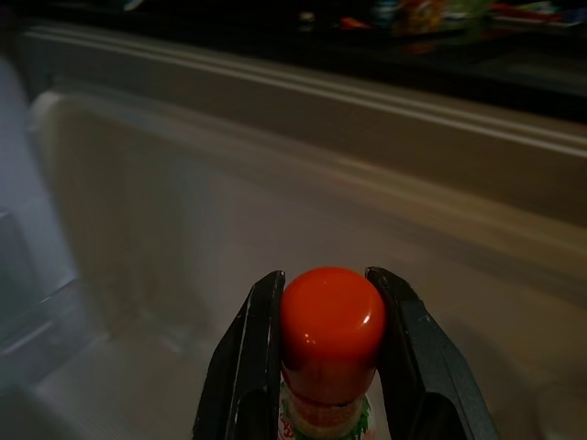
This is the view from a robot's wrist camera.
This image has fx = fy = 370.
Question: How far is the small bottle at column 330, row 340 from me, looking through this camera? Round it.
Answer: 8 cm

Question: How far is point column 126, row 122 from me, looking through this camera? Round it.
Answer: 24 cm

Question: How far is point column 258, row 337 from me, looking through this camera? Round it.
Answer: 8 cm

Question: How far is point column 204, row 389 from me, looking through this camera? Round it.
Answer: 7 cm

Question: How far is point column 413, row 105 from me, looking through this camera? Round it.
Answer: 15 cm

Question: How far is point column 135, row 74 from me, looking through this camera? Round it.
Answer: 21 cm

